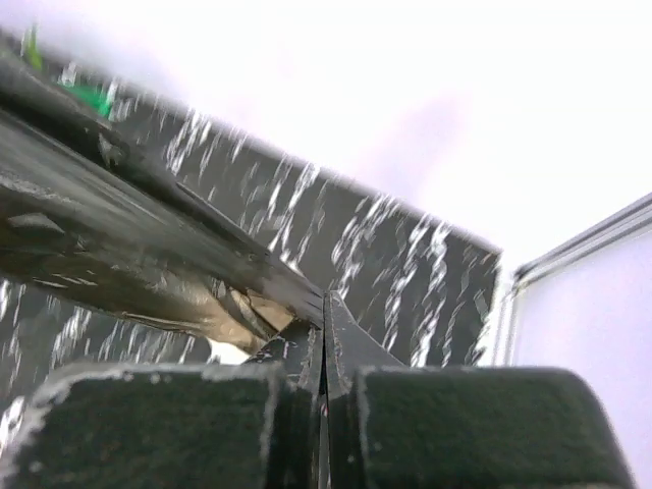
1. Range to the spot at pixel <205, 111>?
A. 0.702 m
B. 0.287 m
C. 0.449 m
A. 0.702 m
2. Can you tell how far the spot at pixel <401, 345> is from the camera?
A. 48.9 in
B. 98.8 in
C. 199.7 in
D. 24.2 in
D. 24.2 in
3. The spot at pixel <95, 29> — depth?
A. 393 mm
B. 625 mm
B. 625 mm
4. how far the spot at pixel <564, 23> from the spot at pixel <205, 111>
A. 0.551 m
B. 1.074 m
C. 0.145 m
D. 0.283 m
A. 0.551 m
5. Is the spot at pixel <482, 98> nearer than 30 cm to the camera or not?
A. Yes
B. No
B. No
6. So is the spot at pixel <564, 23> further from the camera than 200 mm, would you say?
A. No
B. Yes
B. Yes
